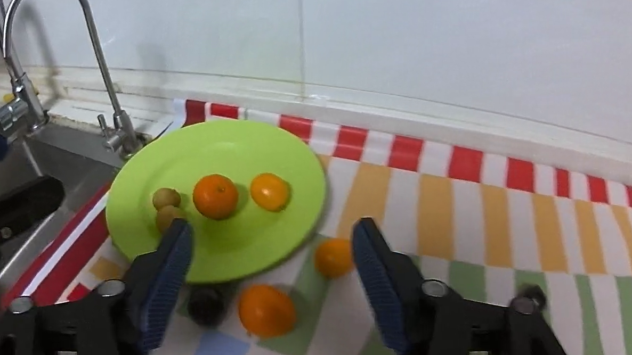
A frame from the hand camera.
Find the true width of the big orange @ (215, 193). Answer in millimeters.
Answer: Roughly 41 millimeters.
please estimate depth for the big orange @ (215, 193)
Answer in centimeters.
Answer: 29 centimeters from the camera.
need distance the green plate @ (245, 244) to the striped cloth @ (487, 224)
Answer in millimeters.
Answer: Straight line: 232 millimeters.
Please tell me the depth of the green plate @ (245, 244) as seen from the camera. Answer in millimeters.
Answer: Its depth is about 266 millimeters.
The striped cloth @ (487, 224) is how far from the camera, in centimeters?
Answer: The striped cloth @ (487, 224) sits about 26 centimeters away.
